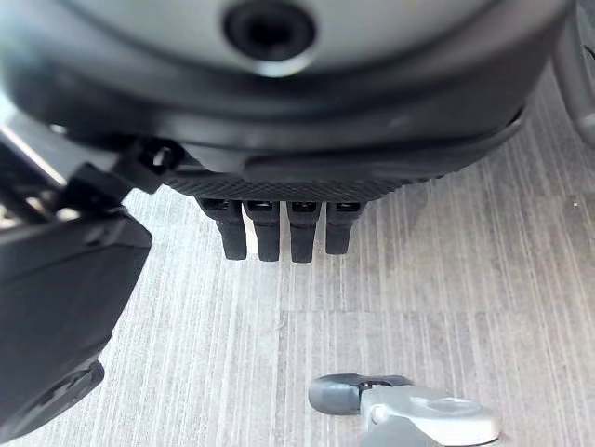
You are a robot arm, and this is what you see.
**Give the depth of the surface at column 470, row 344 relative to the camera.**
It's about 57.0 cm away.

**How far into the scene is the surface at column 234, row 390, counting from the camera?**
64.8 cm, roughly.

**Estimate the camera's range to the surface at column 127, row 350.**
Its depth is about 74.5 cm.

**does the surface at column 335, row 283 exceed 40 cm in distance from the camera
Return a boolean.**
True

**Using depth, how far is the surface at column 270, row 355 from the surface at column 563, row 382?**
Estimated: 57.6 cm.

**Checking: how far is the surface at column 270, row 355 from my camera right now?**
Roughly 65.5 cm.

**Distance of the surface at column 389, row 342 from the lens?**
Somewhere near 60.4 cm.

